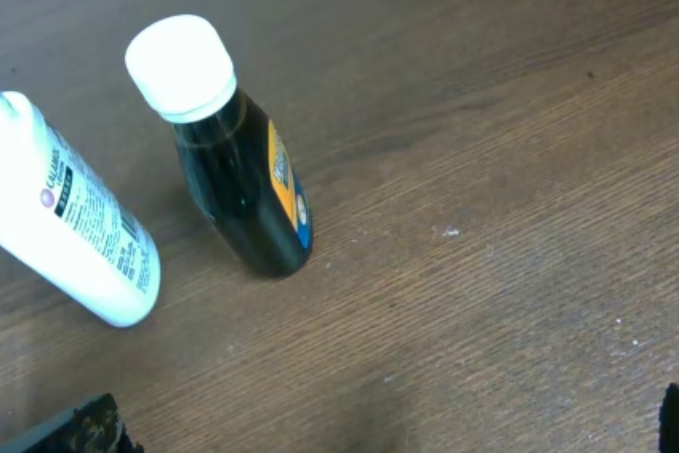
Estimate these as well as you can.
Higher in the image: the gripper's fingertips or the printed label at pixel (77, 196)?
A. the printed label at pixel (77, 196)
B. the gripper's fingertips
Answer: A
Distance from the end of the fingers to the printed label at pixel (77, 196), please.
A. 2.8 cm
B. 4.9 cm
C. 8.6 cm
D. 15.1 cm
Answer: D
